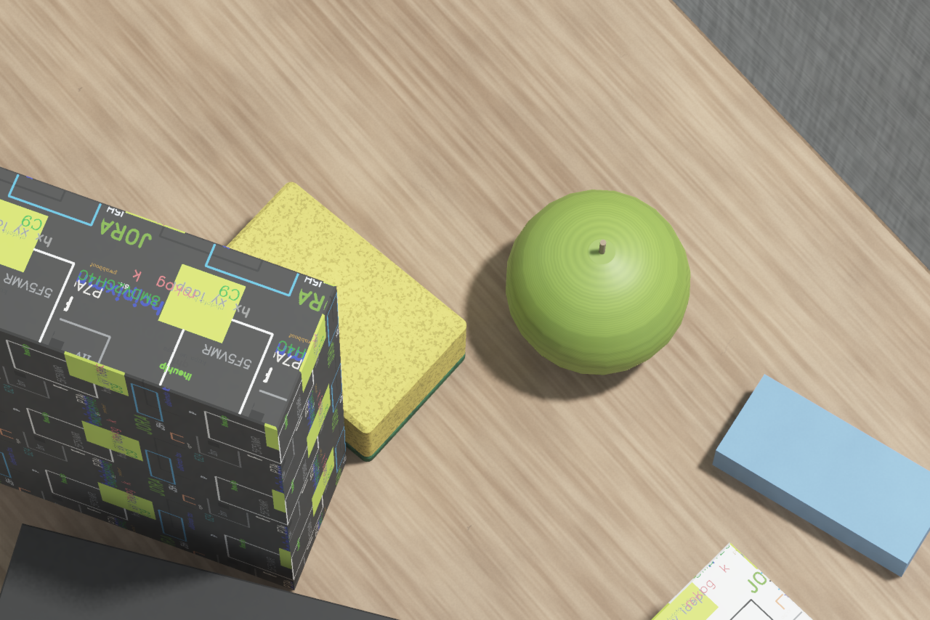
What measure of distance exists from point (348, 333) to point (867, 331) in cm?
21.9

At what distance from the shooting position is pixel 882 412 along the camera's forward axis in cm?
155.2

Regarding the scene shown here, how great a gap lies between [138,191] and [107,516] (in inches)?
5.77

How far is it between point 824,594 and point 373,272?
0.738 feet

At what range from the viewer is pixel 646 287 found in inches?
59.11

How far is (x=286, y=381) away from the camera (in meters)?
1.33

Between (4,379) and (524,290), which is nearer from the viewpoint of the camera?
(4,379)

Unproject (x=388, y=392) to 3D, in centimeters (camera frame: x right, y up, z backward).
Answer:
(-3.1, -3.3, -150.9)

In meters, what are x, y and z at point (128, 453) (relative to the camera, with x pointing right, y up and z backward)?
(-0.127, -0.054, -1.425)

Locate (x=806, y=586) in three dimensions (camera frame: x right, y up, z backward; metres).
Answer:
(0.139, -0.112, -1.526)

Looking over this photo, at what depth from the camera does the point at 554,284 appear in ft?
4.92

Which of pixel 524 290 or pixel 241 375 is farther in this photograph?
pixel 524 290

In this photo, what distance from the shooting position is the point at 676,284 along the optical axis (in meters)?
1.51

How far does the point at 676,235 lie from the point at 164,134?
227mm

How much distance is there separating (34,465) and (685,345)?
0.28m

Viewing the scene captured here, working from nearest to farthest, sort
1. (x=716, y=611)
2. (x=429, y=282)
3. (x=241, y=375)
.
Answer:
1. (x=241, y=375)
2. (x=716, y=611)
3. (x=429, y=282)

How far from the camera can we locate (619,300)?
1.50 metres

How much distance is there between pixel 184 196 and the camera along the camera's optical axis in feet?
5.19

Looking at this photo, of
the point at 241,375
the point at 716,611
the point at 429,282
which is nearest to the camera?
the point at 241,375

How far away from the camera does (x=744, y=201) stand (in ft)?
5.20

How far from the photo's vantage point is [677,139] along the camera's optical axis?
1593mm

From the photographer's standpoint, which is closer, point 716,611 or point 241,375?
point 241,375

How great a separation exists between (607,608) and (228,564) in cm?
15.4
